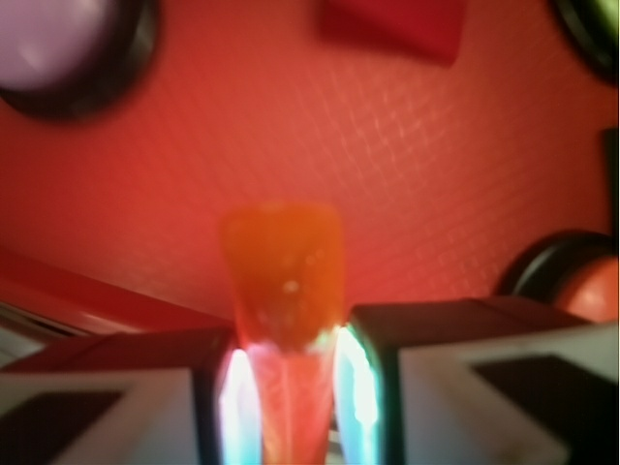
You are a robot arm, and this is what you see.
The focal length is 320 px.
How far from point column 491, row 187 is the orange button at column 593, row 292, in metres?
around 0.062 metres
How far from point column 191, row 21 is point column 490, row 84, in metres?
around 0.131 metres
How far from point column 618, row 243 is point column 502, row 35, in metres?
around 0.109 metres
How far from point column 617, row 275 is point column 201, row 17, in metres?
around 0.208 metres
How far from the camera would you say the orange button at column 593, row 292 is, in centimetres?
around 12.5 centimetres
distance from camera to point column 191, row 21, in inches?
around 5.0 inches
